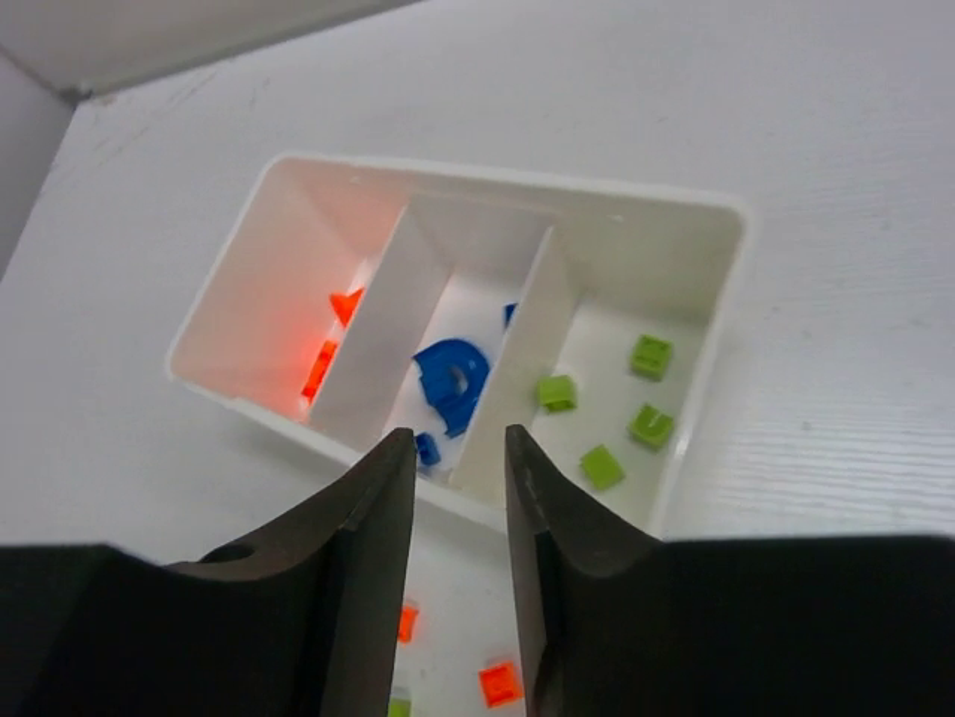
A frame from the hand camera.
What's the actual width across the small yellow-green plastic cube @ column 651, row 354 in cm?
approx. 1.8 cm

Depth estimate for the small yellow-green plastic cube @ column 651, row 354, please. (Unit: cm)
approx. 28.6 cm

